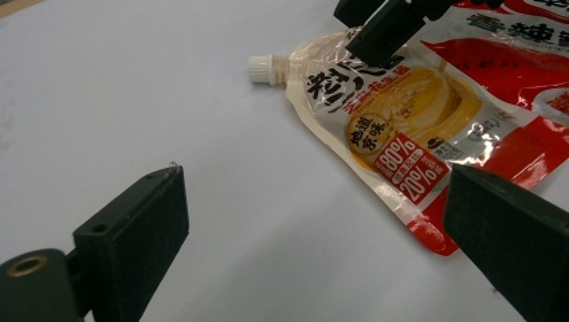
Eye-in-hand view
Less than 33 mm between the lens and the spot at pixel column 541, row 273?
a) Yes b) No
b
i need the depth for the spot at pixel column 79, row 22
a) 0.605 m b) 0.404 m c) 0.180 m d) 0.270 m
d
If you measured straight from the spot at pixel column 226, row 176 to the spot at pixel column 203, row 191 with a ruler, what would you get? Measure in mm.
15 mm
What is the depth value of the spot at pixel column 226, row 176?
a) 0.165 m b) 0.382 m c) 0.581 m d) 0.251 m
a
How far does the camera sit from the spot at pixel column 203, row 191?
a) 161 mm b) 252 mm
a
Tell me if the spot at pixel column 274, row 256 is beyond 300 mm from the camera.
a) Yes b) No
b
